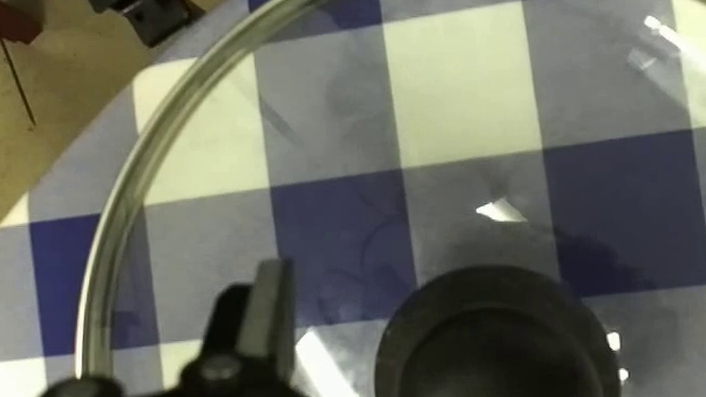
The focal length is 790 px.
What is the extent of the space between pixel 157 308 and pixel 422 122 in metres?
0.099

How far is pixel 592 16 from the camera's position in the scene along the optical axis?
223 mm

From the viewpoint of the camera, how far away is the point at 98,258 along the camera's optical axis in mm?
241

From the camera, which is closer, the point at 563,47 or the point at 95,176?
the point at 563,47

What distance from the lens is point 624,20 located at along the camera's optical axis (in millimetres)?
221

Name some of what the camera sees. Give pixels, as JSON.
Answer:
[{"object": "glass lid", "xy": [466, 79]}]

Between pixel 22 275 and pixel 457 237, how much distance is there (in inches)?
5.44

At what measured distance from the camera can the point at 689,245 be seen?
21.7 centimetres

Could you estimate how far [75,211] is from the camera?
0.249 meters

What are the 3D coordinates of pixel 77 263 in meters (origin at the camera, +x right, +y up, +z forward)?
(-0.086, -0.020, 0.248)

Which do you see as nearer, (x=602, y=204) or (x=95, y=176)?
(x=602, y=204)

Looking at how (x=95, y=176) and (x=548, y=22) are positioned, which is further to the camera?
(x=95, y=176)

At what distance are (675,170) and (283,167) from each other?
112 mm

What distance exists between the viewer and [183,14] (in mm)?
309

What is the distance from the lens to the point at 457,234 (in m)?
0.228

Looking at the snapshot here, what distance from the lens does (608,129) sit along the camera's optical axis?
0.221 meters

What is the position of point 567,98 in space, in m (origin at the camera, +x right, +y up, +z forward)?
(0.061, 0.028, 0.223)

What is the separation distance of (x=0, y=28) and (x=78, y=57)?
0.319 feet
